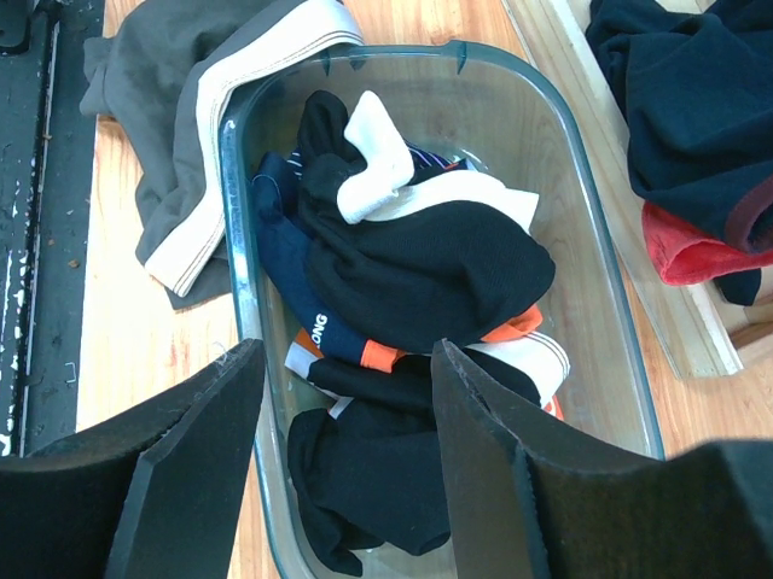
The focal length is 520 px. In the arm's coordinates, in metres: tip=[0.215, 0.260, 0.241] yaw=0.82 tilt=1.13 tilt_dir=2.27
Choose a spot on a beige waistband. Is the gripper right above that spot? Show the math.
Beige waistband: at (213, 133)
Where the gripper would land: (284, 391)
Gap right in the image ~ -0.054 m
Gap up in the image ~ 0.148 m
Image right, in the arm's axes = (cos(yaw), sin(yaw)) = (cos(0.82), sin(0.82)) = (0.682, 0.731)
Image up, in the arm's axes = (-sin(yaw), cos(yaw)) = (-0.731, 0.682)
Move = gap right * image right + gap up * image up = -0.054 * (0.682, 0.731) + 0.148 * (-0.731, 0.682) = (-0.145, 0.061) m
Target = tip + move = (0.215, 0.260) + (-0.145, 0.061) = (0.070, 0.321) m
Distance to move = sqrt((-0.145)**2 + 0.061**2) = 0.157 m
Lined up (within 0.02 m)? 0.157 >= 0.02, so no
